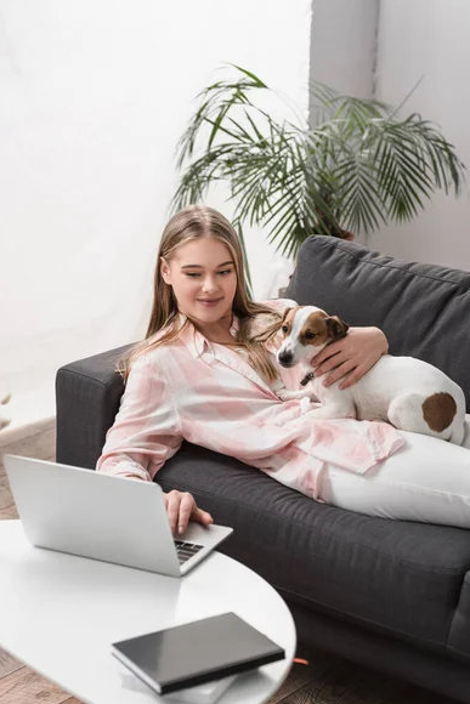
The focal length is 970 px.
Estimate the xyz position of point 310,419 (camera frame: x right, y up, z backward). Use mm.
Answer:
(159, -143, -2060)

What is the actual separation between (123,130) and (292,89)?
26.4 inches

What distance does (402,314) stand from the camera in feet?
7.50

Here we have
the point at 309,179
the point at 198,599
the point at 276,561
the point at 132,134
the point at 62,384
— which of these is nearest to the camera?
the point at 198,599

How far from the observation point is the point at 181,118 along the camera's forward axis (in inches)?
150

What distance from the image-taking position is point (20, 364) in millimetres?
3475

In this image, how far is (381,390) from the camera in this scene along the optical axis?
2040 millimetres

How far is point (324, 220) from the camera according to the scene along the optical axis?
3274 millimetres

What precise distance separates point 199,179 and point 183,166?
1.86 ft

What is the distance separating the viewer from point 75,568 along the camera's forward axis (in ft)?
4.98

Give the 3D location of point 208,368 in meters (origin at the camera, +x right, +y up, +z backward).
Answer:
(-0.06, -0.04, -2.14)

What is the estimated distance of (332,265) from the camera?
2428mm

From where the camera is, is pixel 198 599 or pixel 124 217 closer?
pixel 198 599

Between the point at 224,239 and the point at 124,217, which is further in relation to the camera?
the point at 124,217

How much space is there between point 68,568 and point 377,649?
26.2 inches

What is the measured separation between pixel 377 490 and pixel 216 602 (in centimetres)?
57

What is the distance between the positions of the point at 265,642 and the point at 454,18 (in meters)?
3.10

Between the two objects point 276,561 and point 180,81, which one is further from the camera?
point 180,81

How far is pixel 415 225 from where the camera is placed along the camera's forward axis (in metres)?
4.05

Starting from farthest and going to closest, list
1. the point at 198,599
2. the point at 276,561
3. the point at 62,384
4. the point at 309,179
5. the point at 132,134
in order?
the point at 132,134
the point at 309,179
the point at 62,384
the point at 276,561
the point at 198,599

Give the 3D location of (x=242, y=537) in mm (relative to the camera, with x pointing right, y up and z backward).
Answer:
(15, -370, -1947)

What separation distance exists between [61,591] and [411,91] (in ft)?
9.89

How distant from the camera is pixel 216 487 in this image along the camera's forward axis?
201 cm
